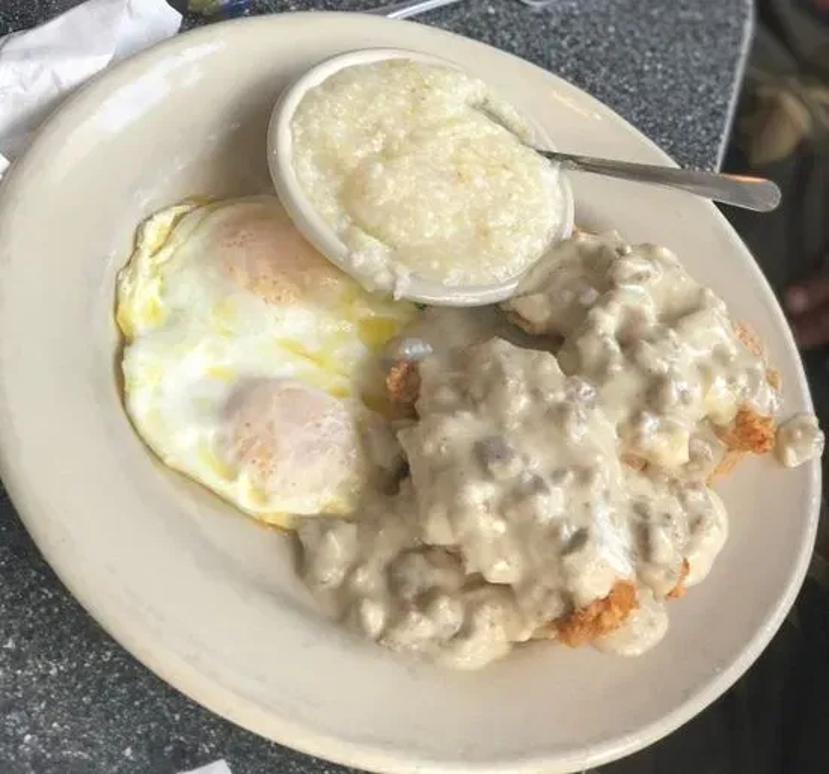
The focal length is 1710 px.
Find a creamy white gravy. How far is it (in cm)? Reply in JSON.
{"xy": [552, 463], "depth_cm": 58.2}
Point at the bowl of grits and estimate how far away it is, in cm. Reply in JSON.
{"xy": [416, 175], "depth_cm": 63.0}
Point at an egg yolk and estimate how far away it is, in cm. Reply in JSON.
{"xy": [290, 438], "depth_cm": 59.3}
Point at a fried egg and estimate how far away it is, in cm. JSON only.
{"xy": [255, 359], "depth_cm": 60.3}
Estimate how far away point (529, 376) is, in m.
0.597
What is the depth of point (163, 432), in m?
0.579
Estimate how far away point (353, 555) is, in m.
0.589
